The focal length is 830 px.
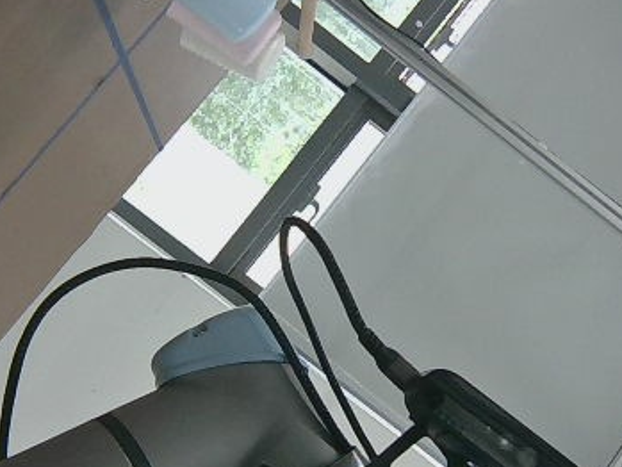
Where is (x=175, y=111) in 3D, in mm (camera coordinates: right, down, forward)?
(-202, -182, 1279)

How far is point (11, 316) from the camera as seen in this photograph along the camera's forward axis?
1.252m

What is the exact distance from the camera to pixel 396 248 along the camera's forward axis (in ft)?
8.873

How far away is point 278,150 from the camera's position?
112.28 inches

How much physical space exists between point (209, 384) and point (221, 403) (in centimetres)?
1.5

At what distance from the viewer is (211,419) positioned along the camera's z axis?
435 mm

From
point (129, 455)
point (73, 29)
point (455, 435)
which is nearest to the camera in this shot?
point (455, 435)

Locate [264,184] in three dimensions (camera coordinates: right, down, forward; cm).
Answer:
(-15.4, -16.3, 283.0)

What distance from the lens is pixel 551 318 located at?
8.818 ft

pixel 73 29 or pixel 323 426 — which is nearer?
pixel 323 426

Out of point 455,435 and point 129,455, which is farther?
point 129,455

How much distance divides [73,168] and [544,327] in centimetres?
197.5

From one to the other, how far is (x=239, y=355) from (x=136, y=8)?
55.5 centimetres

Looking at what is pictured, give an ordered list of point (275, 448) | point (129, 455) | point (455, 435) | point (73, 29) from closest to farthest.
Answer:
point (455, 435) < point (129, 455) < point (275, 448) < point (73, 29)

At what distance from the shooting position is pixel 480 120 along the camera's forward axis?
1396 millimetres

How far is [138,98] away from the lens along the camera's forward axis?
1103 millimetres

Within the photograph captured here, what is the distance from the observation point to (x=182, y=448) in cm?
42.3

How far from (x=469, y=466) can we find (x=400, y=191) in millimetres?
2406

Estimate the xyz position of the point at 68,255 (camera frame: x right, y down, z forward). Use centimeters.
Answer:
(-37.0, 3.6, 129.7)

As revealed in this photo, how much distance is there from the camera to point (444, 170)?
275.2cm

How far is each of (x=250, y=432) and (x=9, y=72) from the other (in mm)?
468

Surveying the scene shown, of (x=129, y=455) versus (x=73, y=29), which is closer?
(x=129, y=455)

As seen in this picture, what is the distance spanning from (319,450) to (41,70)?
0.526 metres
